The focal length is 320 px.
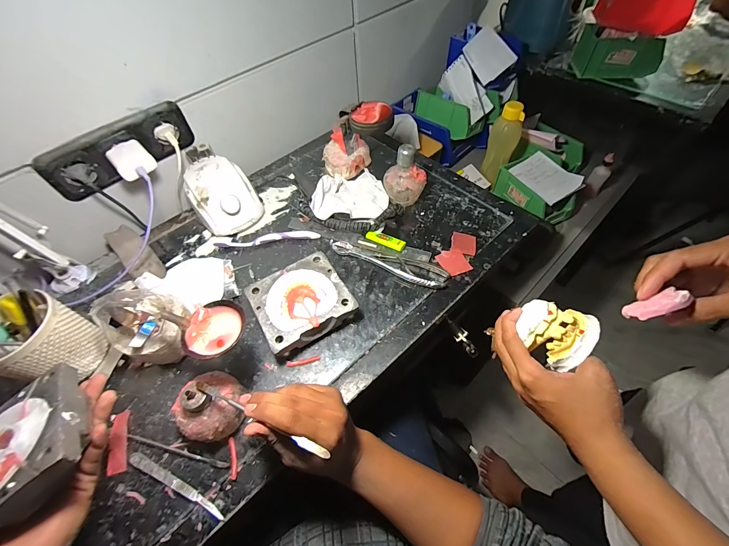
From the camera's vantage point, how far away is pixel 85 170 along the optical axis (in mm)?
488

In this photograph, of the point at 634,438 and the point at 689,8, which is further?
the point at 689,8

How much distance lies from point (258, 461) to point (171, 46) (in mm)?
620

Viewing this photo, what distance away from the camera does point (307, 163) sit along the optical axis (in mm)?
680

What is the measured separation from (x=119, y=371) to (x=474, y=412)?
3.302 ft

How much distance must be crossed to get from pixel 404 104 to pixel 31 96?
0.79 meters

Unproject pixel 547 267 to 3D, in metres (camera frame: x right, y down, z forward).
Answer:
(0.404, -0.012, 0.698)

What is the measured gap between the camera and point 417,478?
1.184 ft

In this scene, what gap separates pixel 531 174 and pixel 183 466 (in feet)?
2.78

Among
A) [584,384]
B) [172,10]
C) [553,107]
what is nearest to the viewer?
[584,384]

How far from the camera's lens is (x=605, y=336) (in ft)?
4.08

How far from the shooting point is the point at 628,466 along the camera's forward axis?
9.67 inches

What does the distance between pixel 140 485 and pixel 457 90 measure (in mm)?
955

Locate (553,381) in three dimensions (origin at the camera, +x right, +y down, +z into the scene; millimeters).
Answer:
(173, 100, 290)

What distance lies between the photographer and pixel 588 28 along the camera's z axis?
0.74 m

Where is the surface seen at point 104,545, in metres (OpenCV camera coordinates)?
(-0.272, 0.286, 0.332)

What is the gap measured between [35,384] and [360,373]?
1.132ft

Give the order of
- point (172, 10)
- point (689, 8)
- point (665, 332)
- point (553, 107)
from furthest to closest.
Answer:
point (553, 107) > point (665, 332) > point (689, 8) > point (172, 10)

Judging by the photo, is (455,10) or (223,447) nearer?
(223,447)

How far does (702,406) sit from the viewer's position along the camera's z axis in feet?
0.96

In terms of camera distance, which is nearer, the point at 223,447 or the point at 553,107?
the point at 223,447

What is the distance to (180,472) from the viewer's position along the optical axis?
1.201 ft

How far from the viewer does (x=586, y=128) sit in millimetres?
1693
